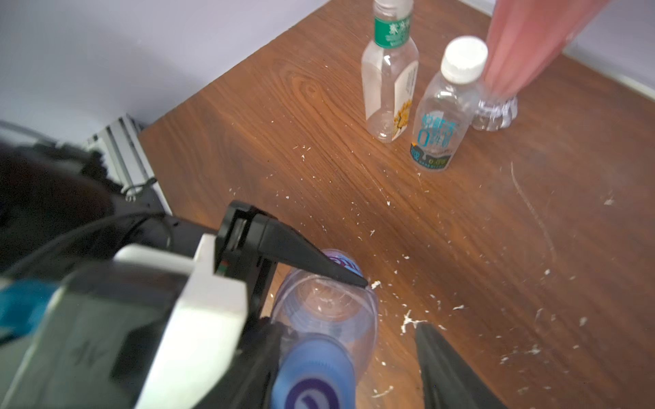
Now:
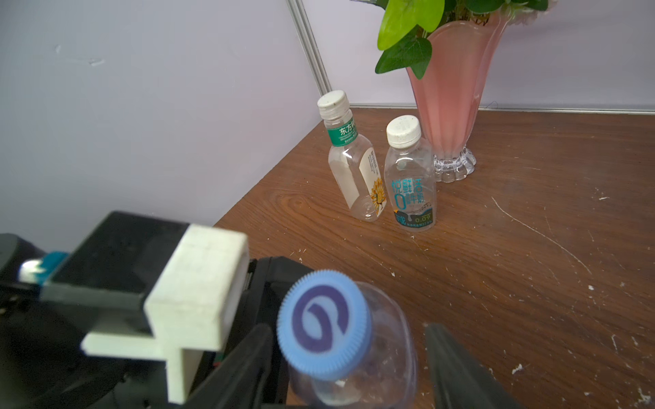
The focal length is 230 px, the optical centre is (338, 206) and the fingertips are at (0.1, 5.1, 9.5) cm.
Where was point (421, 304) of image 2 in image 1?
[403, 237]
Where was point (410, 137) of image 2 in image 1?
[468, 74]
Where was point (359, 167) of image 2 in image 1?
[395, 82]
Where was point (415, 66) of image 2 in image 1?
out of view
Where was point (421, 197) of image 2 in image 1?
[446, 142]
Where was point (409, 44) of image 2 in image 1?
out of view
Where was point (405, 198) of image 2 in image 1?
[429, 137]
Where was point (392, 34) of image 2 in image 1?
out of view
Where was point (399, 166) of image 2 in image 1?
[439, 100]
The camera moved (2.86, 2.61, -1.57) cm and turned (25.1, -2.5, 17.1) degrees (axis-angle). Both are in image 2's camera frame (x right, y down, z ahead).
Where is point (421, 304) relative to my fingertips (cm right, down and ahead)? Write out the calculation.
Match in image 1: (403, 237)
Lens distortion: small
Corrected for the turn = (403, 237) rotated by (-25.1, 2.5, -17.1) degrees = (449, 326)
Parallax in x = 449 - 421 = 28 px
Pixels from centre = 449 - 338 = 111 px
Depth = (focal length * move right - pixels from centre * move ahead) / parallax = (230 * 2.86 - 111 * (-1.57)) / 28 = (657.8 - (-174.27)) / 28 = 832.07 / 28 = 29.7 cm
Right of the camera ≈ 10.6 cm
Down from the camera ≈ 11.9 cm
From the fingertips = (right, down, depth) - fingertips = (10.6, 11.9, 29.7) - (0.1, 5.1, 9.5) = (10.5, 6.8, 20.2) cm
Would closing now pinch that exact spot? no
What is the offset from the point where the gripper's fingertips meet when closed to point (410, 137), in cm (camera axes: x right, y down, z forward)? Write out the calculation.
Match in image 1: (468, 74)
Lens distortion: small, but non-square pixels can throw off triangulation
Depth by eye ≈ 28.1 cm
Right of the camera ≈ 8.8 cm
Down from the camera ≈ -7.8 cm
From the fingertips = (right, down, depth) - fingertips = (8.8, -7.8, 28.1) - (0.1, 5.1, 9.5) = (8.7, -12.9, 18.6) cm
Would closing now pinch that exact spot? no
